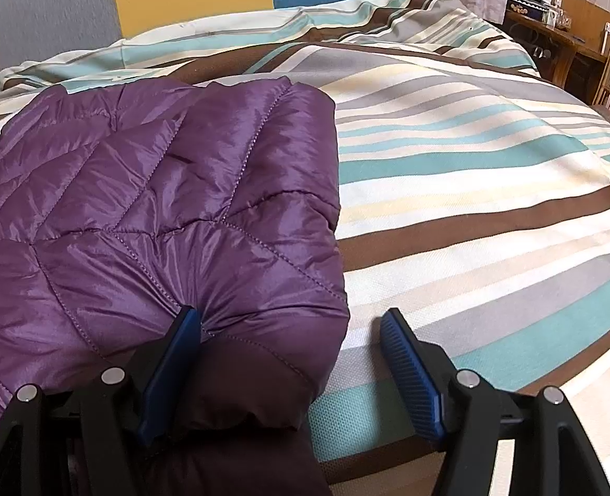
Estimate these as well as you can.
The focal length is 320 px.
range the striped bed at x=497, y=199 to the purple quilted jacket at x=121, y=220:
189 mm.
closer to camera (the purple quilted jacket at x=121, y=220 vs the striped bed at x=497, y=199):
The purple quilted jacket.
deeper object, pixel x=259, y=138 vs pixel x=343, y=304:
Pixel x=259, y=138.
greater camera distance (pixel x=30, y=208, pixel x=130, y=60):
Pixel x=130, y=60.
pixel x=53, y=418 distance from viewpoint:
53 mm.
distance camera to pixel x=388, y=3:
639 mm.
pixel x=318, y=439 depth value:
93 mm.
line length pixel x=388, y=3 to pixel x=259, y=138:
805 mm.
